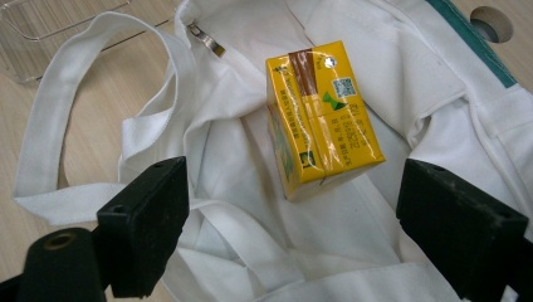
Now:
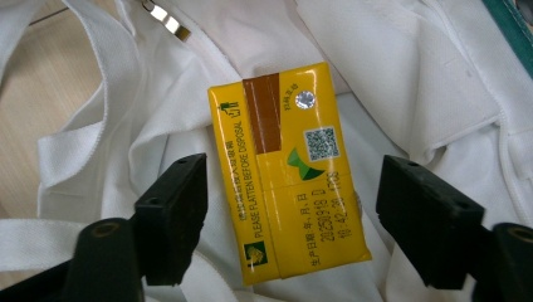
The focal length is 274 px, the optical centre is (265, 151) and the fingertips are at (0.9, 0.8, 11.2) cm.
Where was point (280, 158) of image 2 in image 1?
[318, 97]
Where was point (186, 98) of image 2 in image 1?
[226, 96]
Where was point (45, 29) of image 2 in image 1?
[109, 55]
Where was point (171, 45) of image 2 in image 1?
[210, 60]
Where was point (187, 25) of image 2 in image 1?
[223, 45]
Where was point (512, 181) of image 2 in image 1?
[485, 140]
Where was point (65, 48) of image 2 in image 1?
[124, 68]
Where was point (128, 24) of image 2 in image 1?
[186, 40]
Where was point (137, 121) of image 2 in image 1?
[189, 113]
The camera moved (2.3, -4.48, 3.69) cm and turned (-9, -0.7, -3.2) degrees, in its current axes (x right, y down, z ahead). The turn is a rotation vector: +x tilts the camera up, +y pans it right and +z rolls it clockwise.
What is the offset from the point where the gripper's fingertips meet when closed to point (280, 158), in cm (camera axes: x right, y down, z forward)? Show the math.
Match in image 1: (318, 97)
Lens distortion: small
Without the rotation = (318, 97) rotated by (9, 0.7, 3.2) degrees = (328, 54)
Disparity in y = 54 - 158 = -104 px
Pixels from centre = 54 - 151 = -97 px
Depth = (focal length * move down - pixels from centre * move ahead) / disparity = (274 * (-4.48) - (-97) * 3.69) / (-104) = (-1227.52 - (-357.93)) / (-104) = -869.59 / (-104) = 8.4 cm
Right of the camera = (x - centre x) * depth / focal length = (280 - 265) * 8.4 / 274 = 0.5 cm
Down from the camera = (y - centre y) * depth / focal length = (158 - 151) * 8.4 / 274 = 0.2 cm
Offset = (right, down, depth) - fingertips = (0.5, 0.2, 8.4) - (0.9, 0.8, 11.2) = (-0.4, -0.6, -2.8) cm
Would closing now pinch that exact spot? maybe
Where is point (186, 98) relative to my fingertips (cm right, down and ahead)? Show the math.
Match in image 1: (226, 96)
Lens distortion: small
Without the rotation = (226, 96) rotated by (9, 0.7, 3.2) degrees = (232, 47)
Disparity in y = 47 - 98 = -51 px
Pixels from centre = 47 - 151 = -104 px
Depth = (focal length * move down - pixels from centre * move ahead) / disparity = (274 * (-4.48) - (-104) * 3.69) / (-51) = (-1227.52 - (-383.76)) / (-51) = -843.76 / (-51) = 16.5 cm
Right of the camera = (x - centre x) * depth / focal length = (186 - 265) * 16.5 / 274 = -4.8 cm
Down from the camera = (y - centre y) * depth / focal length = (98 - 151) * 16.5 / 274 = -3.2 cm
Offset = (right, down, depth) - fingertips = (-4.8, -3.2, 16.5) - (0.9, 0.8, 11.2) = (-5.7, -4.0, 5.3) cm
Would closing now pinch that exact spot? no
